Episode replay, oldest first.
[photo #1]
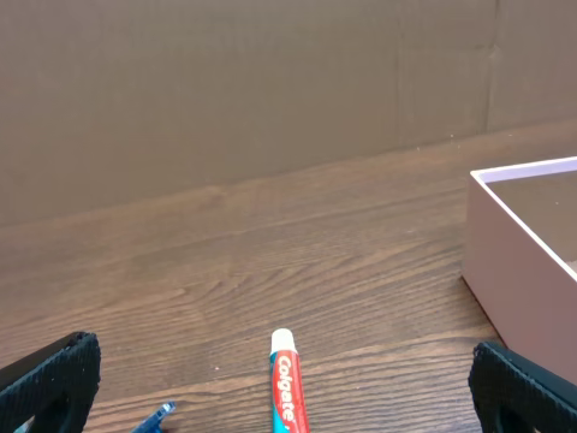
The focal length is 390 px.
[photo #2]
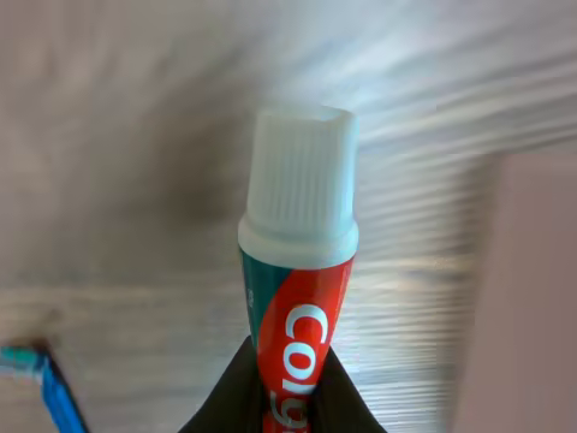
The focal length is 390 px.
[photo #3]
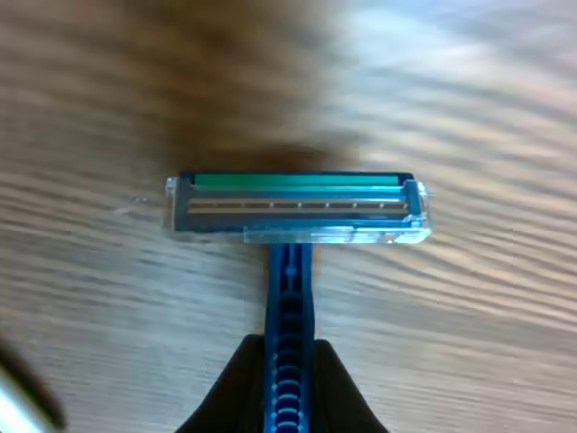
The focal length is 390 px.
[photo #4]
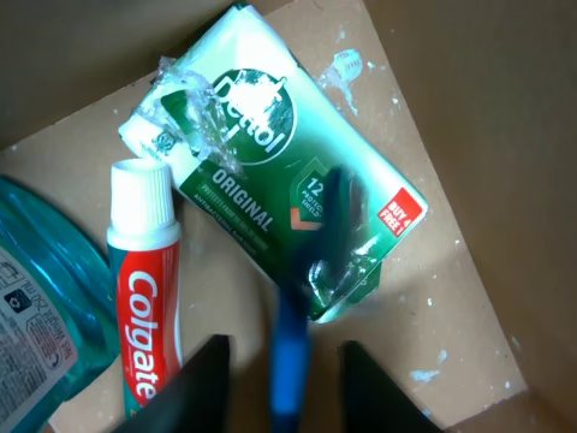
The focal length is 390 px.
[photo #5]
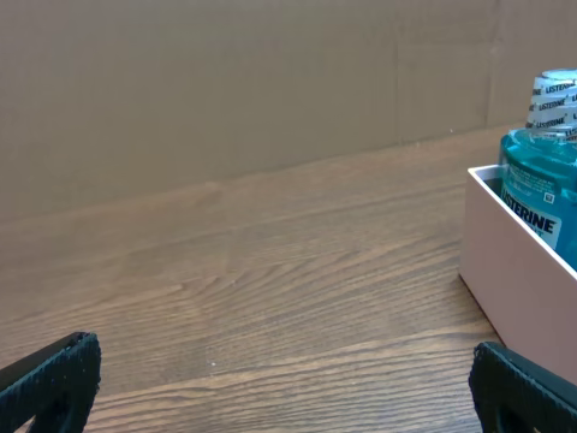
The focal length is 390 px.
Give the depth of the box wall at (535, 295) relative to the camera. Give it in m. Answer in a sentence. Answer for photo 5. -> From where the picture was taken, the box wall at (535, 295) is about 0.225 meters away.
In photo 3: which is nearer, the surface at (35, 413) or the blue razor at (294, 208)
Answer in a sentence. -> Depth-wise, of the surface at (35, 413) and the blue razor at (294, 208), the nearer is the blue razor at (294, 208).
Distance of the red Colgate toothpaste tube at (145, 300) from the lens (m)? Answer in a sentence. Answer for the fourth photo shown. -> The image puts the red Colgate toothpaste tube at (145, 300) at a depth of 0.115 meters.
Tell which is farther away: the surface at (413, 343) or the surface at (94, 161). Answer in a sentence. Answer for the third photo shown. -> As for the surface at (413, 343) and the surface at (94, 161), the farther away is the surface at (413, 343).
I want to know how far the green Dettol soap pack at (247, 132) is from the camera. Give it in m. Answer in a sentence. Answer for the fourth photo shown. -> The green Dettol soap pack at (247, 132) appears at a camera distance of 0.114 meters.
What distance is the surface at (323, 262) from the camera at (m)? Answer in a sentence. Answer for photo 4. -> The camera sees the surface at (323, 262) at a depth of 0.121 meters.
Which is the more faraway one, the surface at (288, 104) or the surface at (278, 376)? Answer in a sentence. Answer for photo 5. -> When the surface at (288, 104) and the surface at (278, 376) are compared by camera distance, the farther is the surface at (288, 104).
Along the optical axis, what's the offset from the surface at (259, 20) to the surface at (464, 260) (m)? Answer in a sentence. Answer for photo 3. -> The depth gap between the surface at (259, 20) and the farther surface at (464, 260) is 0.027 meters.
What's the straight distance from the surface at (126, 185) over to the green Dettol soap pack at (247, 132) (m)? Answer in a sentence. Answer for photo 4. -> Going straight from the surface at (126, 185) to the green Dettol soap pack at (247, 132) covers 0.037 meters.
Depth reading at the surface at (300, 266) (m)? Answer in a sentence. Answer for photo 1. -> Seen from the camera, the surface at (300, 266) lies at a depth of 0.402 meters.
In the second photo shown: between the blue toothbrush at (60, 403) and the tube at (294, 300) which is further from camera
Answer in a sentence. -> Depth comparison of the blue toothbrush at (60, 403) and the tube at (294, 300): the farther is the blue toothbrush.
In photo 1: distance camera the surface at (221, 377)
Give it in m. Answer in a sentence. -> The surface at (221, 377) has a depth from the camera of 0.297 meters.
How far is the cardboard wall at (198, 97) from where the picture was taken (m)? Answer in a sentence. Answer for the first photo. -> The cardboard wall at (198, 97) is at a depth of 0.541 meters.
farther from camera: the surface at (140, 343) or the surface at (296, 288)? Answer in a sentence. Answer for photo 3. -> Of the surface at (140, 343) and the surface at (296, 288), the camera is farther from the surface at (140, 343).
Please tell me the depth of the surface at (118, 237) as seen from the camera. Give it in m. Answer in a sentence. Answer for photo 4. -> The camera is separated from the surface at (118, 237) by 0.110 meters.
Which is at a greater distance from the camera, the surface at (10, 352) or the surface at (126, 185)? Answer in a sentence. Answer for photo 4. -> Comparing the surface at (126, 185) and the surface at (10, 352), the more distant object is the surface at (126, 185).
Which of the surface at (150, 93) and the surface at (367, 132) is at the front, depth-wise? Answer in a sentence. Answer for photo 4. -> The surface at (150, 93) and the surface at (367, 132) differ in depth, and the closer of them is the surface at (150, 93).
